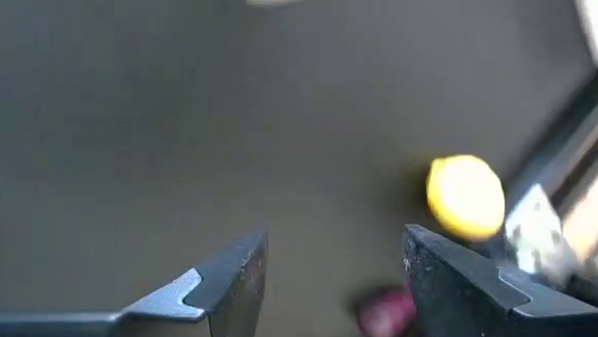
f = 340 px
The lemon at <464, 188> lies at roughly 24.5 centimeters from the camera.
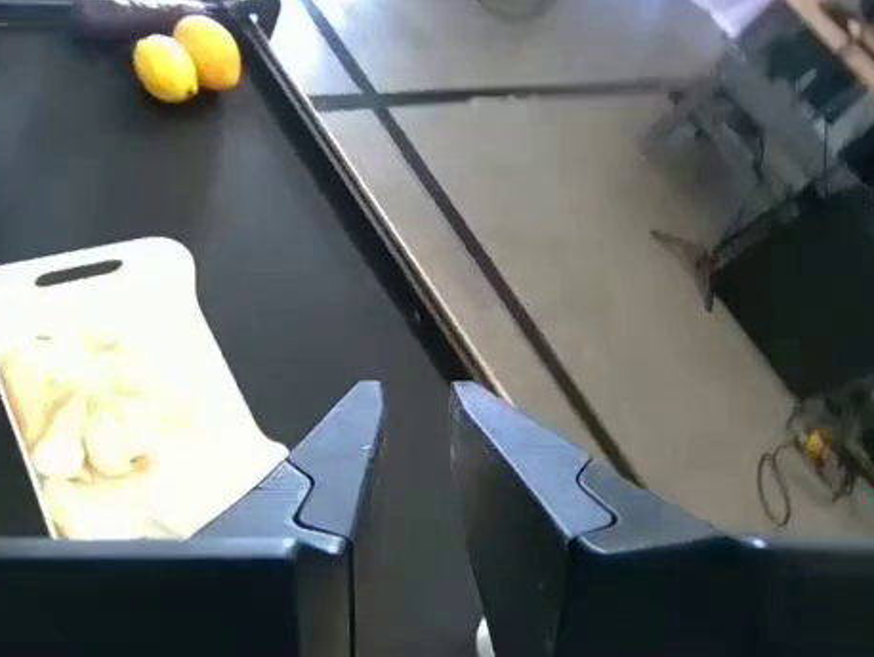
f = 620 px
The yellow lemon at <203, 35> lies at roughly 60.6 centimeters from the camera.
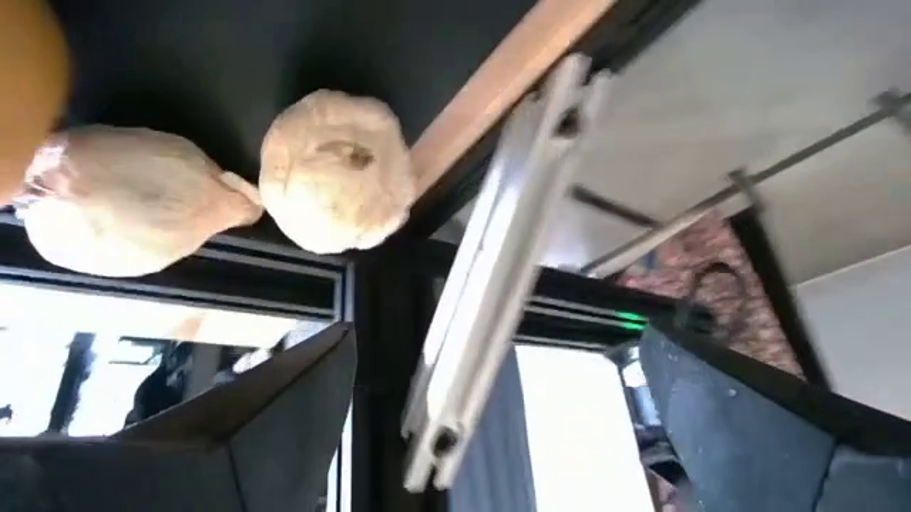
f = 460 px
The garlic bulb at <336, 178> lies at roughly 11.7 centimeters from the camera.
